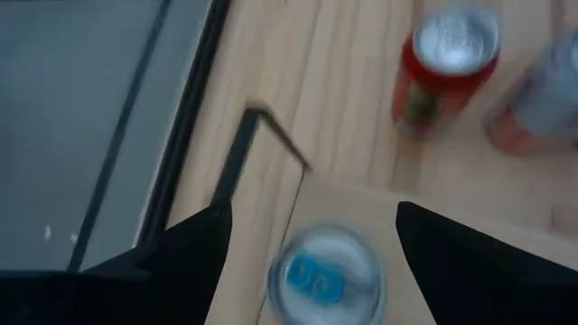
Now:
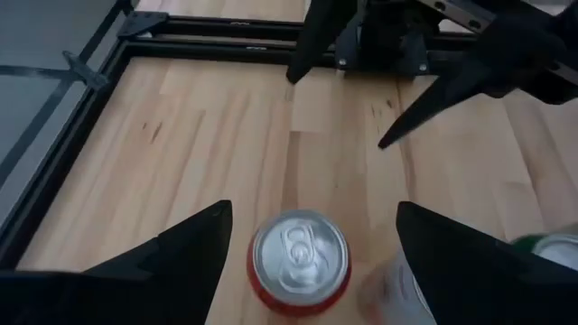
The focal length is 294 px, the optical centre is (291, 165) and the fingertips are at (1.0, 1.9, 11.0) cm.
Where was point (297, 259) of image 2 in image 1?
[450, 43]
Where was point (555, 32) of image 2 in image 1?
out of view
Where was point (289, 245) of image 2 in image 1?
[444, 32]
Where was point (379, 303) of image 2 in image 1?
[517, 105]
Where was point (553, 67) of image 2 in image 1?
out of view
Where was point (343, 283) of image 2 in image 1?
[489, 65]
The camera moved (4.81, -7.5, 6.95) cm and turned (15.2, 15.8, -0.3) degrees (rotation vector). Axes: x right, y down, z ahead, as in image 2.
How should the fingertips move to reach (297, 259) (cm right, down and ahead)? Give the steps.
Match in image 1: (450, 43)
Lens distortion: small
With the camera's turn undone = (450, 43) rotated by (-15.2, -15.8, 0.3) degrees = (350, 135)
Parallax in y = 135 - 259 = -124 px
Pixels from centre = 135 - 165 = -30 px
Depth = (focal length × move down - pixels from centre × move ahead) / parallax = (294 × (-7.5) - (-30) × 6.95) / (-124) = (-2205 - (-208.5)) / (-124) = -1996.5 / (-124) = 16.1 cm
Right of the camera = (x - centre x) × depth / focal length = (297 - 291) × 16.1 / 294 = 0.3 cm
Down from the camera = (y - centre y) × depth / focal length = (259 - 165) × 16.1 / 294 = 5.1 cm
From the fingertips = (right, down, depth) - fingertips = (0.3, 5.1, 16.1) - (1.0, 1.9, 11.0) = (-0.7, 3.2, 5.1) cm
Between the fingers? no
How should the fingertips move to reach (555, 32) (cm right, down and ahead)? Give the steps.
Match in image 1: out of view, so can't triangulate
Depth ≈ 12.5 cm
Right of the camera ≈ 11.4 cm
Down from the camera ≈ -5.7 cm
From the fingertips = (right, down, depth) - fingertips = (11.4, -5.7, 12.5) - (1.0, 1.9, 11.0) = (10.4, -7.6, 1.5) cm
Between the fingers? no
